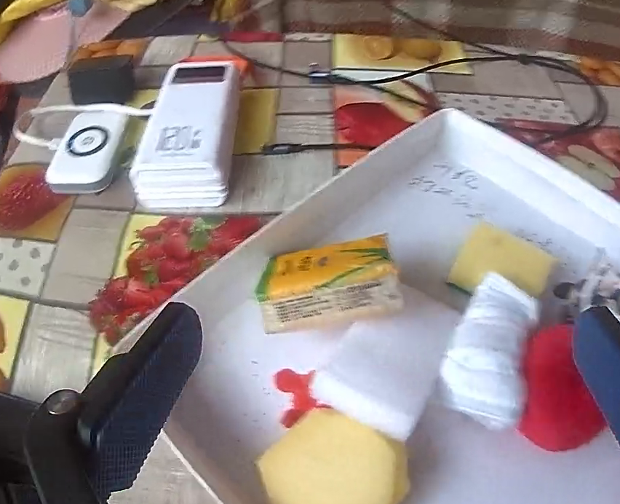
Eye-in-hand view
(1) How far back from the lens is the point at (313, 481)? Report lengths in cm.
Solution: 18.6 cm or so.
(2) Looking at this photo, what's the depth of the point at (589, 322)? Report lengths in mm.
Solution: The point at (589, 322) sits about 92 mm away.
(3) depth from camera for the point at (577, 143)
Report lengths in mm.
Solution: I'd say 379 mm.
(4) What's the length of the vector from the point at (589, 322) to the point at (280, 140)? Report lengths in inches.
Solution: Somewhere around 12.6 in.
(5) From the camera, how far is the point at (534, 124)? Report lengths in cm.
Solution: It's about 39.5 cm away.
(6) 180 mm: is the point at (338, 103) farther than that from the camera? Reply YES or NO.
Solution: YES
